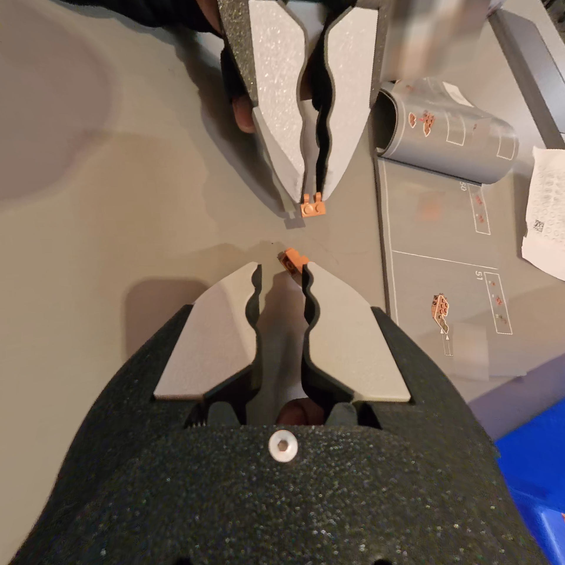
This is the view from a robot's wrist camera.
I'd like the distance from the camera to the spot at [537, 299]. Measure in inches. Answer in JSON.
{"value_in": 9.0}
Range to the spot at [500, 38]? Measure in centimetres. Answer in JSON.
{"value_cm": 36.3}
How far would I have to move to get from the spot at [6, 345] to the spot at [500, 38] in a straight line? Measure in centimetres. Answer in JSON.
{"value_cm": 66.8}
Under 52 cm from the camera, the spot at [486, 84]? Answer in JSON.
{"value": true}
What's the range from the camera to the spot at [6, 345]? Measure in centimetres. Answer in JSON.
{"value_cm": 11.9}
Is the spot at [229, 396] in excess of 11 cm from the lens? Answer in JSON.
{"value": false}
